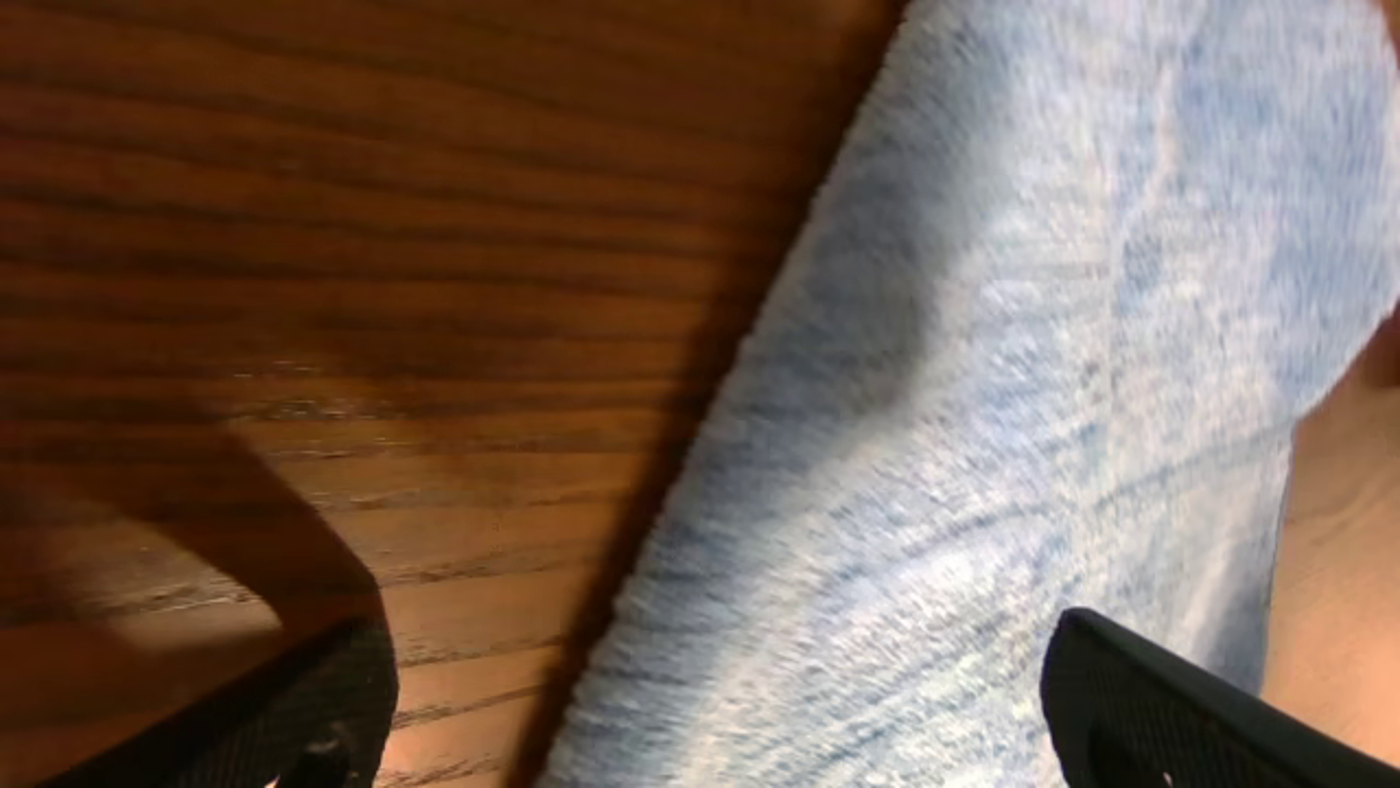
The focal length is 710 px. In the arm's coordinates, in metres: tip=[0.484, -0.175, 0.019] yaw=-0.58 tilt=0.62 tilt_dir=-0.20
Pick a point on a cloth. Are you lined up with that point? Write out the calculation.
Cloth: at (1081, 296)
Where the gripper would land, going straight down: (611, 568)
Gap right in the picture ≈ 0.122 m
Gap up in the picture ≈ 0.039 m
Picture right, in the arm's axes = (cos(yaw), sin(yaw)) = (cos(-0.58), sin(-0.58)) = (0.836, -0.548)
Picture up, in the arm's axes = (-sin(yaw), cos(yaw)) = (0.548, 0.836)
Move = gap right × picture right + gap up × picture up = 0.122 × (0.836, -0.548) + 0.039 × (0.548, 0.836) = (0.123, -0.034) m
Goal = tip + move = (0.484, -0.175) + (0.123, -0.034) = (0.607, -0.209) m
Distance to move = √(0.123² + (-0.034)²) = 0.128 m
Lined up (within 0.02 m)? 0.128 ≥ 0.02, so no
